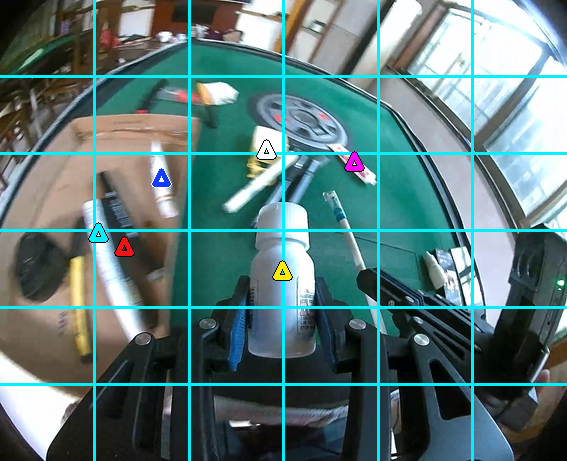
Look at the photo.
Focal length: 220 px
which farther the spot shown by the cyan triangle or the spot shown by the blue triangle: The spot shown by the blue triangle.
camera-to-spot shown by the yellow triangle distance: 0.104 meters.
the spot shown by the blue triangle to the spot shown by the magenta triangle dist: 0.304 meters.
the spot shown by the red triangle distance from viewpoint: 0.152 meters.
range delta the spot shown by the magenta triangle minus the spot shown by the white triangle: 0.076 meters.
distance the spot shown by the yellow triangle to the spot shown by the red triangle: 0.142 meters.
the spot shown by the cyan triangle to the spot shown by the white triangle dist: 0.225 meters.
